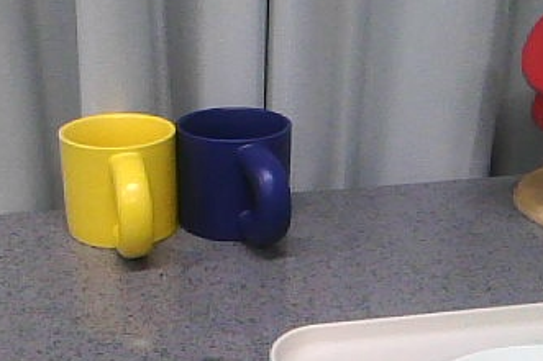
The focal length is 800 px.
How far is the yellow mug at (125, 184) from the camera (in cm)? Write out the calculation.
True span ≈ 8.2 cm
Endpoints: (64, 186), (174, 184)
Span in the image = √((174 - 64)² + (186 - 184)²) = 110 px
Depth = focal length × true span / span in the image = 800 × 8.2 / 110 = 59.6 cm
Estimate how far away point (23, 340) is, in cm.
49.1
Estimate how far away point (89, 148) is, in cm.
57.0
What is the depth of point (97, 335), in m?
0.494
